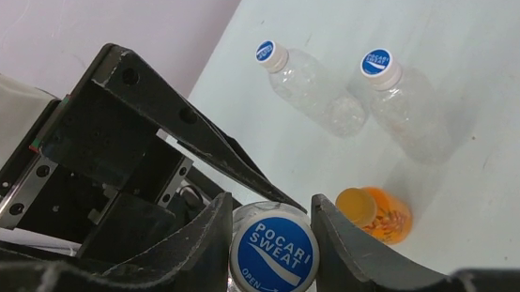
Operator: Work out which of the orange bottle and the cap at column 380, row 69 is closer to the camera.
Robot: cap
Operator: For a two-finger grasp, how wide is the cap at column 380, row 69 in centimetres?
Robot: 2.6
